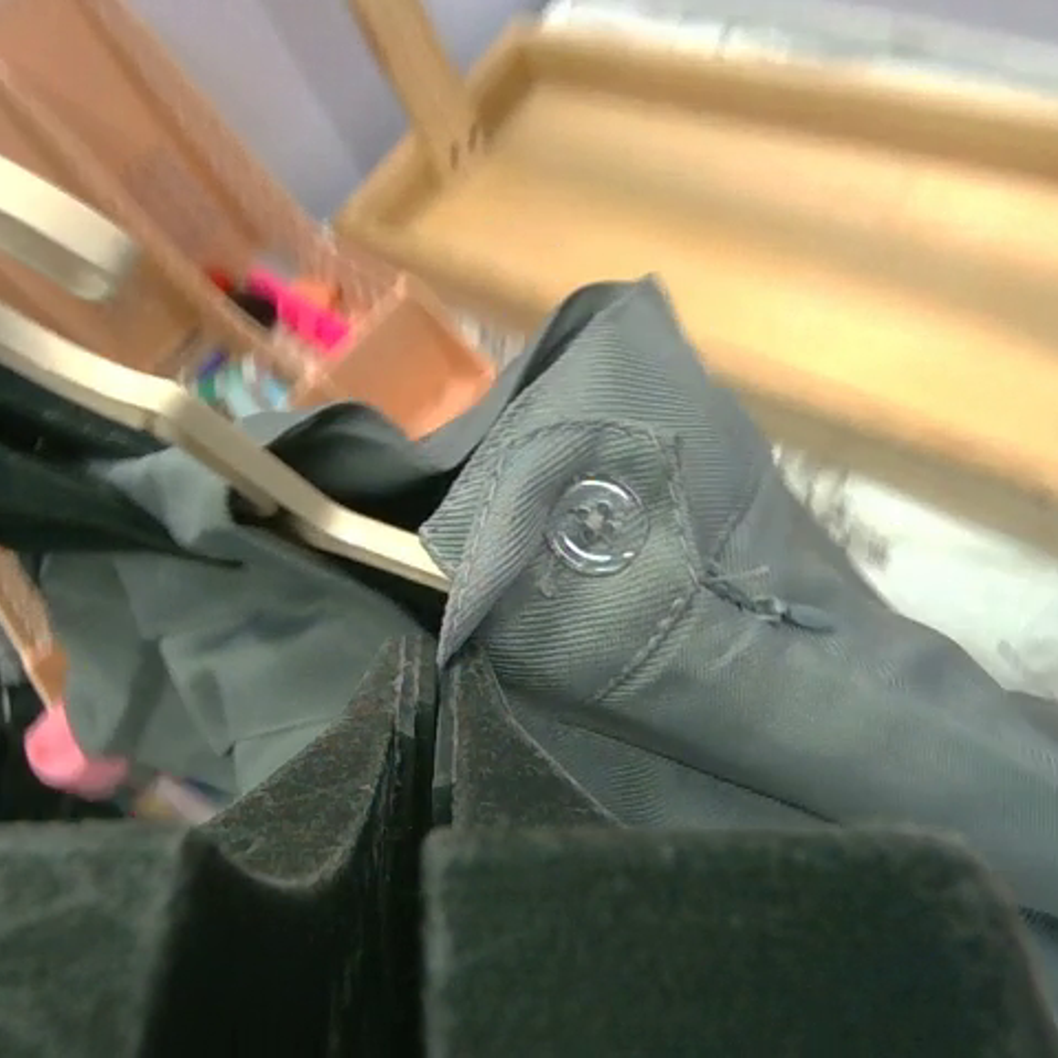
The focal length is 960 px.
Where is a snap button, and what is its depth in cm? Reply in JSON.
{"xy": [598, 519], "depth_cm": 15.0}
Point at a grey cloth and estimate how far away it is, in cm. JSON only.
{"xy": [715, 677], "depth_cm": 15.0}
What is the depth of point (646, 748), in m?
0.158
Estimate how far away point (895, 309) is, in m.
0.556
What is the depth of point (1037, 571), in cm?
45.8
